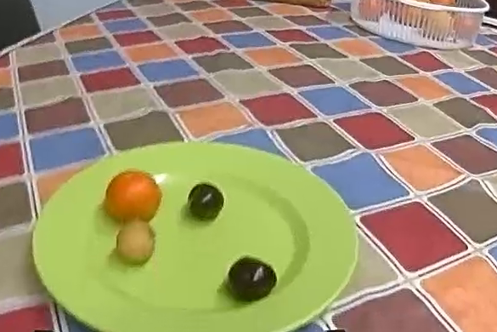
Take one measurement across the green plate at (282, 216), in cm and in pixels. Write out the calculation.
Real size ≈ 21.6 cm
Opposite edges: (32, 247), (356, 247)
Size in pixels = 356 - 32 = 324 px
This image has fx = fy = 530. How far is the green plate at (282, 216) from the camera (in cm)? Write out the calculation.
Distance = focal length · real size / size in pixels = 530 · 21.6 / 324 = 35.3 cm
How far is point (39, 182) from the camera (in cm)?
44.0
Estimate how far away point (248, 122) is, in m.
0.53
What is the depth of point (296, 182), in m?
0.41
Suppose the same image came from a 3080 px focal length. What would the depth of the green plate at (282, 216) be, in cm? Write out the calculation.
Distance = focal length · real size / size in pixels = 3080 · 21.6 / 324 = 205.3 cm
